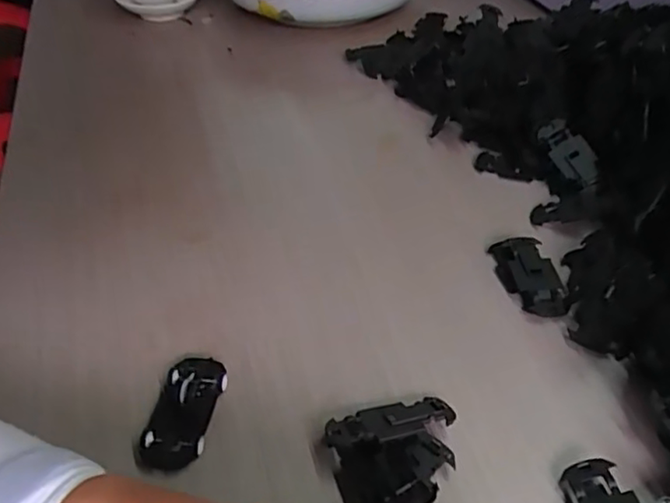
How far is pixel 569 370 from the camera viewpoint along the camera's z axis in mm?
342

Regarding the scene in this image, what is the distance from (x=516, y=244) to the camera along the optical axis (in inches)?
15.78

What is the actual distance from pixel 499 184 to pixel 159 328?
0.886ft

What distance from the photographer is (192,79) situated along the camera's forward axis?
0.713 meters

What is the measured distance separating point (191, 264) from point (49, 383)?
0.379 ft

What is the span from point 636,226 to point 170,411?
0.299 meters

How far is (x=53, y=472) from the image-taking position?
0.235 m

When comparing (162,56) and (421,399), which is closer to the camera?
(421,399)

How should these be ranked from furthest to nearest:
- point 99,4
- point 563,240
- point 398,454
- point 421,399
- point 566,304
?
point 99,4
point 563,240
point 566,304
point 421,399
point 398,454

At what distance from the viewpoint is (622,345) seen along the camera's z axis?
349mm

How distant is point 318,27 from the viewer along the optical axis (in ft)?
2.189

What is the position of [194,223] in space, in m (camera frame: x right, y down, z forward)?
(-0.104, -0.021, 0.461)

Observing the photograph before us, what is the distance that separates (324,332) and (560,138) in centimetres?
24.5

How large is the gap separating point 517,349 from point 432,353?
5.0 cm

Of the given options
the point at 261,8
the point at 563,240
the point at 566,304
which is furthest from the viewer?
the point at 261,8

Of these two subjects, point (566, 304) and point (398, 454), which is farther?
point (566, 304)

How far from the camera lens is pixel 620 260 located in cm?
37.0

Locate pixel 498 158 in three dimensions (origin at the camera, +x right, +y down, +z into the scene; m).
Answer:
(0.132, -0.075, 0.491)

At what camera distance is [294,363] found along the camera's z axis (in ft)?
1.143

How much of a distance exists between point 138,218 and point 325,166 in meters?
0.214

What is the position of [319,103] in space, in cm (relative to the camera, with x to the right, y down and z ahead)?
(-1.5, -14.9, 62.4)

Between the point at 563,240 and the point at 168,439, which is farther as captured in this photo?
the point at 563,240

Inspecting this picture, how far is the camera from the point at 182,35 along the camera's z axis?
677mm
